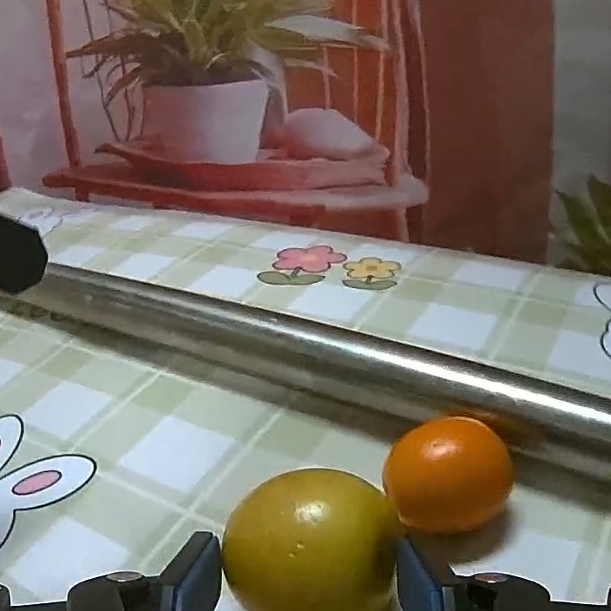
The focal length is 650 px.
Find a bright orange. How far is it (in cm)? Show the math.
Position in the image: (448, 477)
Endpoints: (421, 424), (477, 527)
Apparent span = sqrt((477 - 421)^2 + (527 - 424)^2) = 117 px
True span ≈ 3.5 cm
Depth = focal length * true span / apparent span = 650 * 3.5 / 117 = 19.4 cm
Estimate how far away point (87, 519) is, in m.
0.216
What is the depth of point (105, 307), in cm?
30.0
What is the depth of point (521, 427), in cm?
19.9
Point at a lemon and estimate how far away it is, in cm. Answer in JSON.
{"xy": [312, 540], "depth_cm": 13.7}
